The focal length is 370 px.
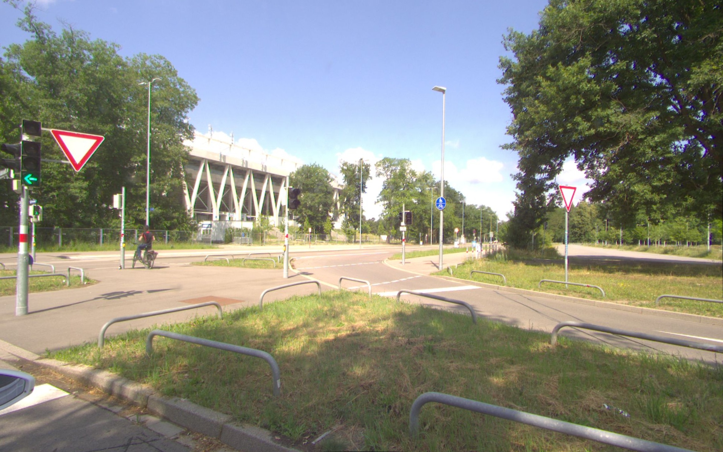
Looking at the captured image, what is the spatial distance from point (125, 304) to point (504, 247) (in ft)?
96.0

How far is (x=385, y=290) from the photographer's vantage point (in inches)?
417

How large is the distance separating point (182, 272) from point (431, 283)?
30.7 ft

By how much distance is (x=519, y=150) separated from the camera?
17.5 meters

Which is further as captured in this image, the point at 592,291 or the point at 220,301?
the point at 592,291

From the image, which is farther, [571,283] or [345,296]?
[571,283]

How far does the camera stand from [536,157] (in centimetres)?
1745

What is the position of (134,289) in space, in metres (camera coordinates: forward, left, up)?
(9.70, 5.96, -1.43)

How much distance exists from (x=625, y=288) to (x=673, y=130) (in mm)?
7778

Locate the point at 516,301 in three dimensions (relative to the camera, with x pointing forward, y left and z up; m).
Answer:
(9.38, -3.92, -1.67)

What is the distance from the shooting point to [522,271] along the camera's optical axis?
17.3 meters

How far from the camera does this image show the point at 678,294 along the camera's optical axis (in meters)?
9.82

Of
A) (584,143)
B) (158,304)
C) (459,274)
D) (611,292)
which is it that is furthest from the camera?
(584,143)

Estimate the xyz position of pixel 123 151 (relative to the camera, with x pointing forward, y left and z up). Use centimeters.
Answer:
(4140, 2672, 875)

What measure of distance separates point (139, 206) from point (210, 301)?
136 ft

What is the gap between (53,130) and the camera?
7068 mm

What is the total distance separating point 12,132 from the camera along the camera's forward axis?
34.6m

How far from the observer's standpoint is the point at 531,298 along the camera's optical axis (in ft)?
33.2

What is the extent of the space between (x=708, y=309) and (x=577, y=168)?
70.8 ft

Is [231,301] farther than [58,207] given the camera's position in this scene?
No

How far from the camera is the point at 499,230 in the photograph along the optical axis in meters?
35.7

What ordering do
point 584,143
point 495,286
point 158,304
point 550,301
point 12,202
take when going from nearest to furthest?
point 158,304, point 550,301, point 495,286, point 584,143, point 12,202

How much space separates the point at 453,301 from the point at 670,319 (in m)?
4.42
